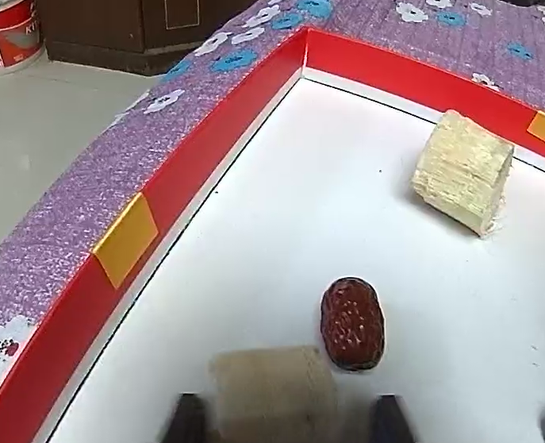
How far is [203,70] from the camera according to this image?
232mm

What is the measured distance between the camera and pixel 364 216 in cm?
17.4

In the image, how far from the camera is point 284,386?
0.111 metres

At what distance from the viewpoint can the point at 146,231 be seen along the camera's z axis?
14.6cm

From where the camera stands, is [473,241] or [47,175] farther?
[47,175]

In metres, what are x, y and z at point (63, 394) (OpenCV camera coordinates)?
(-0.059, 0.047, 0.122)

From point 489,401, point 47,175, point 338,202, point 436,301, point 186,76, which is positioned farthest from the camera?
point 47,175

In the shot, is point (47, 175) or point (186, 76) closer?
point (186, 76)

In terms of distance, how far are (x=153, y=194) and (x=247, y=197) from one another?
41 mm

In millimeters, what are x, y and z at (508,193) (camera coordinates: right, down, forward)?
(99, -14, 189)

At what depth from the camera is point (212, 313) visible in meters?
0.147

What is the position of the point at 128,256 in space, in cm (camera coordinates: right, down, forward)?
(-4.3, 1.0, 14.0)

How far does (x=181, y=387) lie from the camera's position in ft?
0.428

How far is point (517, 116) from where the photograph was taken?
19.6 centimetres

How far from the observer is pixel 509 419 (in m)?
0.127

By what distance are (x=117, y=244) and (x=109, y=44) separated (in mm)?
1476

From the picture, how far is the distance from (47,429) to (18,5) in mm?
1647

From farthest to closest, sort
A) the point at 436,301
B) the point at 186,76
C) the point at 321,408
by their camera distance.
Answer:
the point at 186,76
the point at 436,301
the point at 321,408

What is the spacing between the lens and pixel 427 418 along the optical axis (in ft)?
0.416

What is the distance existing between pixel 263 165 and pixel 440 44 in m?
0.164

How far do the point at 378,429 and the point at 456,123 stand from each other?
10.3 cm

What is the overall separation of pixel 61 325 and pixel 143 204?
4.3cm

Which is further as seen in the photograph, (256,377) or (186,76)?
(186,76)
